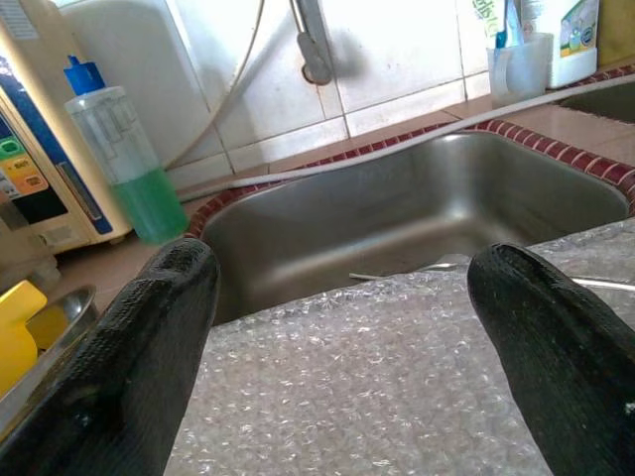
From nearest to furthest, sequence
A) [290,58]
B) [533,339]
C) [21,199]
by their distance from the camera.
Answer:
[533,339]
[21,199]
[290,58]

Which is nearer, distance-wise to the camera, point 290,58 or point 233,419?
point 233,419

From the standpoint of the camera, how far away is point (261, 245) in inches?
22.02

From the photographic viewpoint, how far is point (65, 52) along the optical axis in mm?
437

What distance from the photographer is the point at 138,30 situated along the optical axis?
20.34 inches

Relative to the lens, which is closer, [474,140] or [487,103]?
[474,140]

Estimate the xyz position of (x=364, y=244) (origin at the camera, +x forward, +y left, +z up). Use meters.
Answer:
(0.589, -0.063, -0.011)

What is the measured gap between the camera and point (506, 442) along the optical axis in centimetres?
15.1

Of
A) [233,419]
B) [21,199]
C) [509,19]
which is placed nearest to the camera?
[233,419]

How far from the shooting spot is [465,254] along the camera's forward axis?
1.752 feet

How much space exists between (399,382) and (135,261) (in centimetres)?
34.6

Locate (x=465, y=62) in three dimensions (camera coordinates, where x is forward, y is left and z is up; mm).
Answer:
(585, -212, 255)

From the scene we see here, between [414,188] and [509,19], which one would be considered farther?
[414,188]

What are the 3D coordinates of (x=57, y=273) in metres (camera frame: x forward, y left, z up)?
(0.437, 0.291, -0.040)

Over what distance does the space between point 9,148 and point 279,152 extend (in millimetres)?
327

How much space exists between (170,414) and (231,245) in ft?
1.517

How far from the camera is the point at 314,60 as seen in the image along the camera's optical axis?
49.7 cm

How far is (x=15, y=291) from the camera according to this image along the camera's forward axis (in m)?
0.246

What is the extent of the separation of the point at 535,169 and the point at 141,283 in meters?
0.442

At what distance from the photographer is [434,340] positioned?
0.201 metres

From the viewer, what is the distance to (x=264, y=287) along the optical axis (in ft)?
1.840

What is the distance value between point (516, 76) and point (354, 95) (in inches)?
8.42
